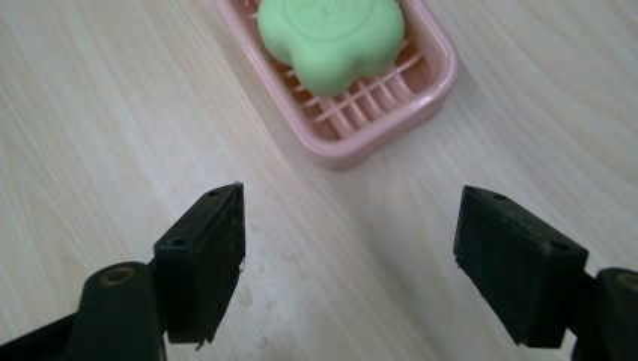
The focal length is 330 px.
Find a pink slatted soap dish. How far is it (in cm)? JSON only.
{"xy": [422, 98], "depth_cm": 14.7}
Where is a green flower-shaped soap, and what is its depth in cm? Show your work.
Pixel: (331, 36)
Opposite edges: (267, 48), (401, 48)
Apparent size = 401 - 267 = 134 px
Real size ~ 5.9 cm
Distance = focal length * real size / apparent size = 330 * 5.9 / 134 = 14.5 cm
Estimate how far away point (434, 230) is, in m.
0.173
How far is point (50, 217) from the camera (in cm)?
19.6
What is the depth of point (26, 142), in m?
0.203
